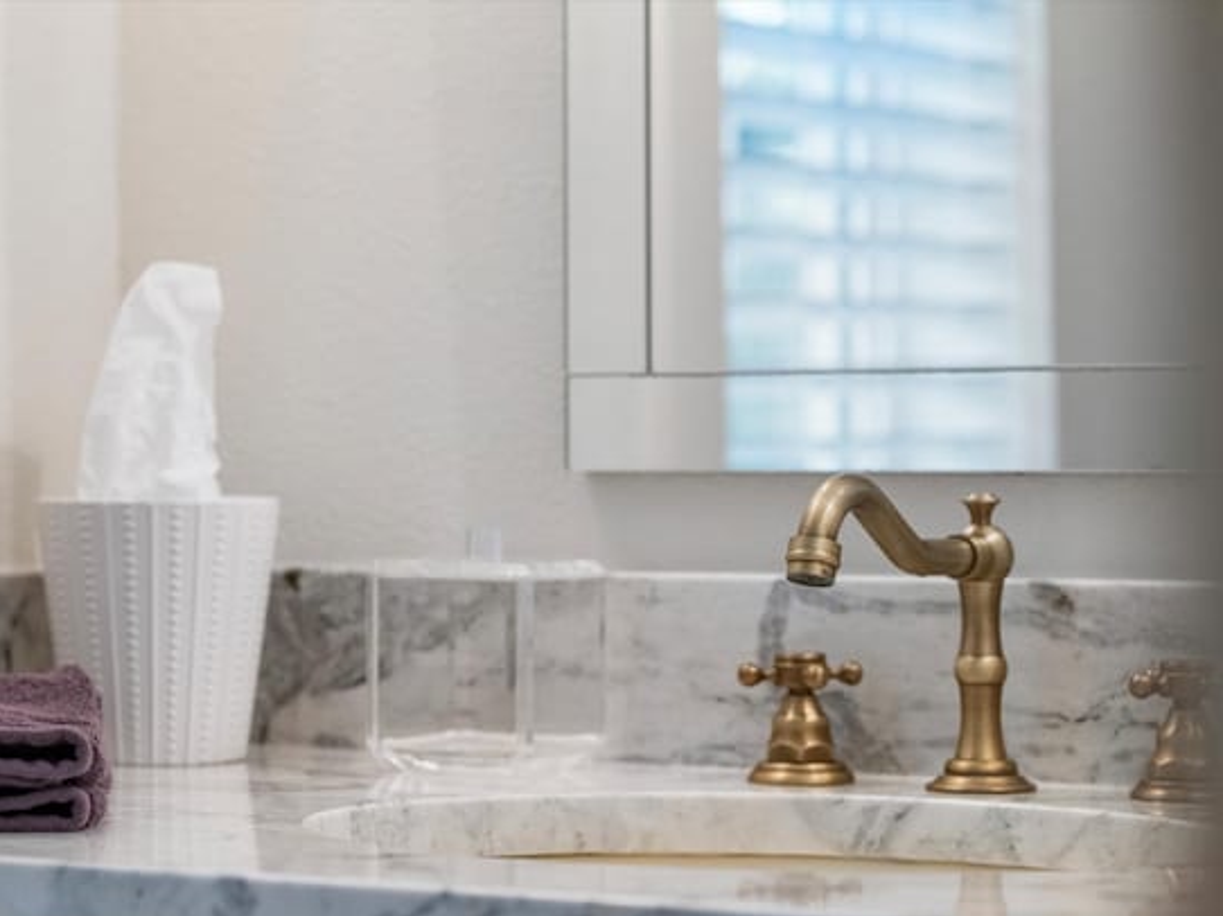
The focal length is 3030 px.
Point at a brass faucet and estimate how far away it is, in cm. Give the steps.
Pixel: (978, 608)
Edges: (851, 474), (1034, 788)
Apparent size = √((1034 - 851)² + (788 - 474)²) = 363 px
Real size ≈ 18.3 cm
Distance from the camera = focal length · real size / apparent size = 3030 · 18.3 / 363 = 152.8 cm
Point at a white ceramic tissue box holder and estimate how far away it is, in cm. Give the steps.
Pixel: (163, 617)
Edges: (136, 504), (197, 763)
Apparent size = √((197 - 136)² + (763 - 504)²) = 266 px
Real size ≈ 14.4 cm
Distance from the camera = focal length · real size / apparent size = 3030 · 14.4 / 266 = 164.0 cm
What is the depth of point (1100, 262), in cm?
154.8
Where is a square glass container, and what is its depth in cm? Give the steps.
Pixel: (484, 662)
Edges: (368, 671), (601, 653)
Apparent size = √((601 - 368)² + (671 - 653)²) = 234 px
Real size ≈ 12.7 cm
Distance from the camera = focal length · real size / apparent size = 3030 · 12.7 / 234 = 164.4 cm
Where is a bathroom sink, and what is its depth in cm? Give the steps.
Pixel: (779, 826)
Edges: (312, 820), (1206, 833)
Apparent size = √((1206 - 312)² + (833 - 820)²) = 894 px
Real size ≈ 44.8 cm
Distance from the camera = focal length · real size / apparent size = 3030 · 44.8 / 894 = 151.8 cm
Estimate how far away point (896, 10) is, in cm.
160.5
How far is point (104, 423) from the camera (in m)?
1.650
